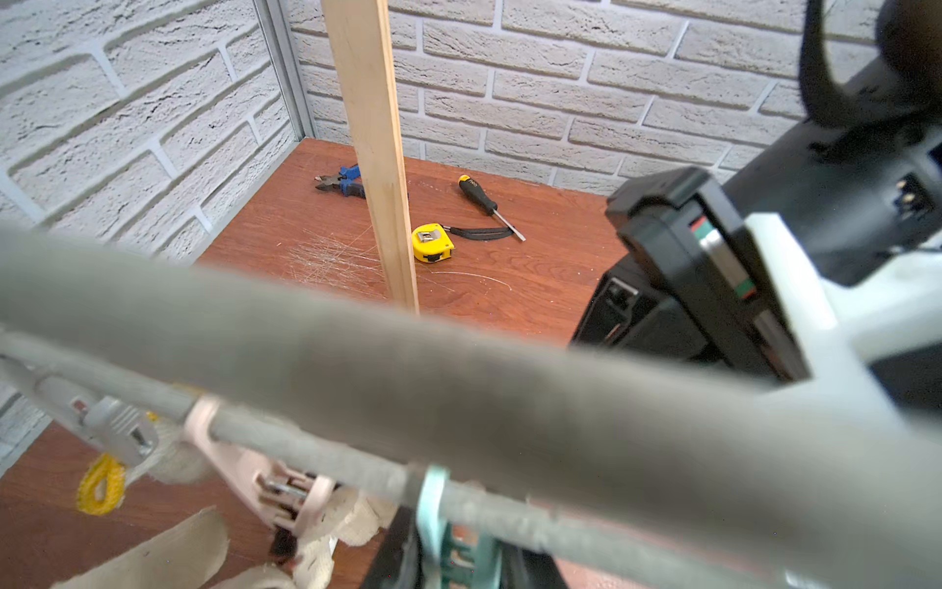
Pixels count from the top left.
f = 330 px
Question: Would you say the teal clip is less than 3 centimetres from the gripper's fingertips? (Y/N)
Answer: Y.

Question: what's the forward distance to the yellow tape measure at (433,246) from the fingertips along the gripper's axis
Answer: 39.0 centimetres.

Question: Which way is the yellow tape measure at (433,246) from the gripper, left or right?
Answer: Left.

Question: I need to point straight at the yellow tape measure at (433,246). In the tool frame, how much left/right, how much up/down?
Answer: 4.3 centimetres to the left; 5.6 centimetres down.

